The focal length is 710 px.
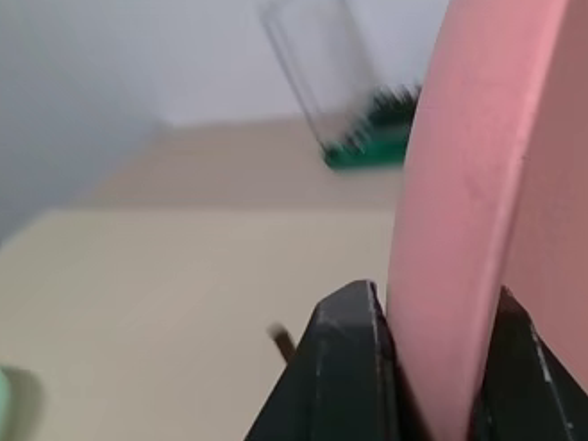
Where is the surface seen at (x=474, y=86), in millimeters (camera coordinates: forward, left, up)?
(67, -17, 13)

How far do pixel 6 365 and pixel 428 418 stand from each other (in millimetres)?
593

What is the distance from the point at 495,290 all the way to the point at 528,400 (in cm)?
1.1

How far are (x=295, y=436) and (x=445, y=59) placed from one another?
0.041m

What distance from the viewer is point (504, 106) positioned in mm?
64

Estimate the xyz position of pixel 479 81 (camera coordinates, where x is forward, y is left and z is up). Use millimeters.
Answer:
(67, -18, 13)

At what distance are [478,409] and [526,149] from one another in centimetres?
2.4

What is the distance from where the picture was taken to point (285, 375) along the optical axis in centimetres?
6.9

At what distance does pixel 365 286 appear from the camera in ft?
0.264

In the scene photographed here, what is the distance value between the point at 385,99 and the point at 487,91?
679 millimetres

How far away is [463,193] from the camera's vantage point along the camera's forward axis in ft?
0.213

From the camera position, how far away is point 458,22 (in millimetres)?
75

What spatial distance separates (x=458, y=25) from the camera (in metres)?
0.074

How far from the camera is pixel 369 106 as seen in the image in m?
0.734

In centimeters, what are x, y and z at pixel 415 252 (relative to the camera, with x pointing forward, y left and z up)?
(6.9, -1.2, -0.3)

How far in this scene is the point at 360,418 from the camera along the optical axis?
0.202 ft

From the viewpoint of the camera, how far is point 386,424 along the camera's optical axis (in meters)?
0.061
